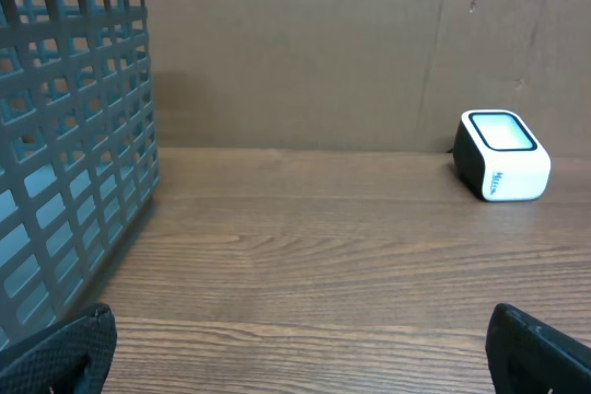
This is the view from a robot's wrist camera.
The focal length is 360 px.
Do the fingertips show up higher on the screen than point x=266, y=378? Yes.
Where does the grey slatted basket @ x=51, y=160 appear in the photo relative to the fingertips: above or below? Above.
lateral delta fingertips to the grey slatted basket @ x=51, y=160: Left 0.155 metres.
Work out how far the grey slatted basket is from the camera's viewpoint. 0.225 metres.
